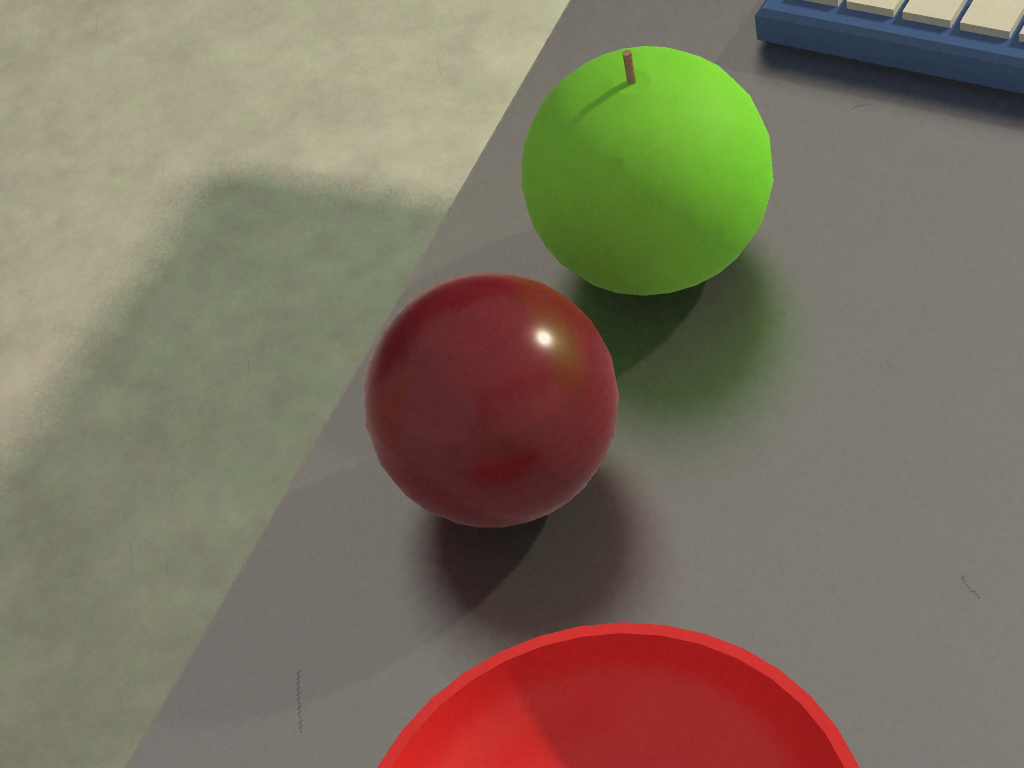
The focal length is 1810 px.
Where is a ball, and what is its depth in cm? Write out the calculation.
Position in the image: (491, 400)
Endpoints: (401, 310), (580, 490)
Size in pixels = sqrt((580 - 401)^2 + (490 - 310)^2) = 254 px
True size: about 6.5 cm
Distance from the camera = focal length * true size / size in pixels = 1810 * 6.5 / 254 = 46.3 cm
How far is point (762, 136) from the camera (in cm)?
50.7
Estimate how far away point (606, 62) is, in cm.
51.0
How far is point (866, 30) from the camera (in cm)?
57.9
